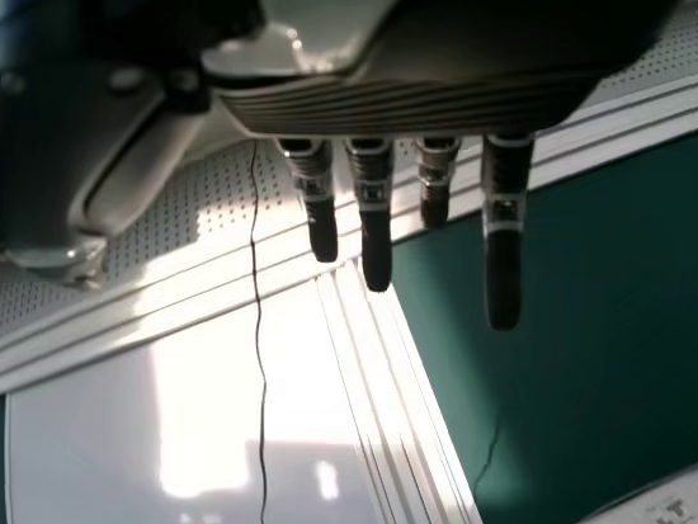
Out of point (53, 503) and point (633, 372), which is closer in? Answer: point (633, 372)
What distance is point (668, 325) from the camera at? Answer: approximately 0.551 m
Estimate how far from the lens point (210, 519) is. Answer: approximately 0.600 m
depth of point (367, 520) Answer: approximately 0.557 m
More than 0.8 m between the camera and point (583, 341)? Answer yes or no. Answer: no
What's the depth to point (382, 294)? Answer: approximately 0.716 m
